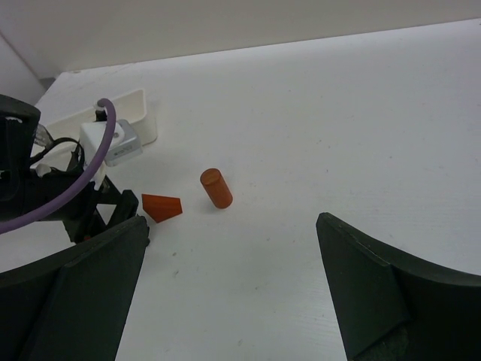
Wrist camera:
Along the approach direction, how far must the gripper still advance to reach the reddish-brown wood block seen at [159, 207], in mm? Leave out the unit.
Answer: 164
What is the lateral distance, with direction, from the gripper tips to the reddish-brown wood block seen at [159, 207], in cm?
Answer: 11 left
